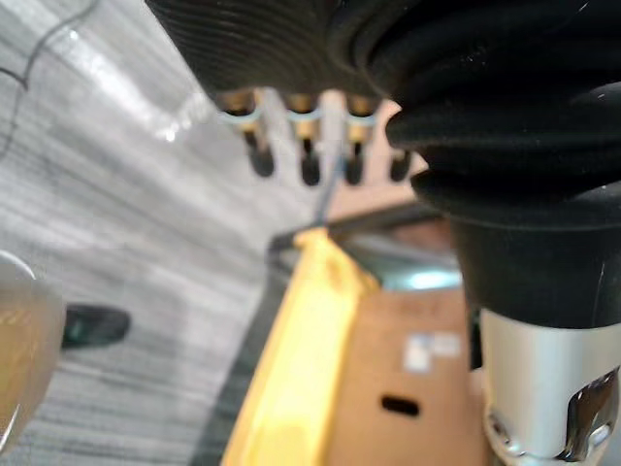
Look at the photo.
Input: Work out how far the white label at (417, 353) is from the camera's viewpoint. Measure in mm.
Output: Estimated at 500mm.
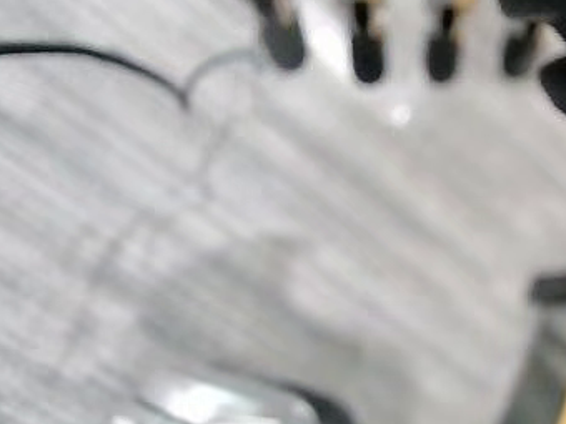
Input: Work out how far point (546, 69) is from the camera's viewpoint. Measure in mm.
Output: Estimated at 64mm.
